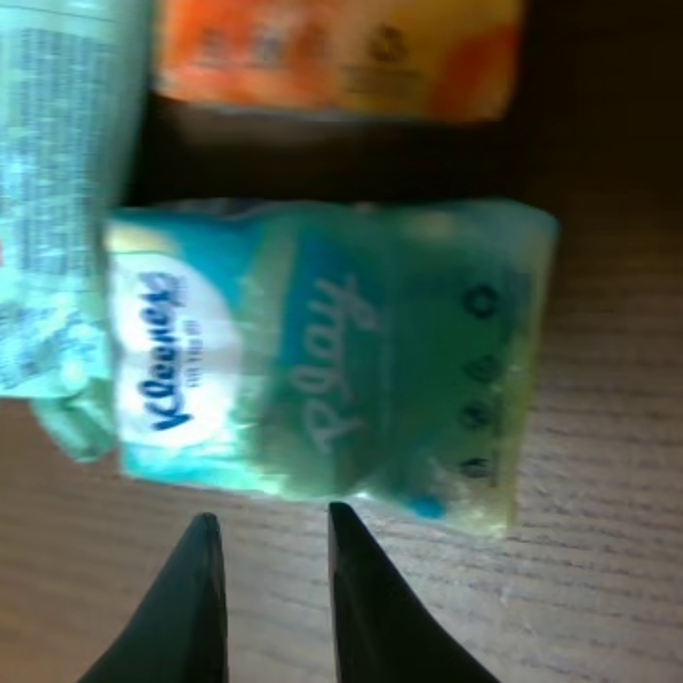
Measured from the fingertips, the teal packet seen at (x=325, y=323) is 3.9 cm away.
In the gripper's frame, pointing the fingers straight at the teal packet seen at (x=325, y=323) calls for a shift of 1.1 cm right and 3.3 cm up.
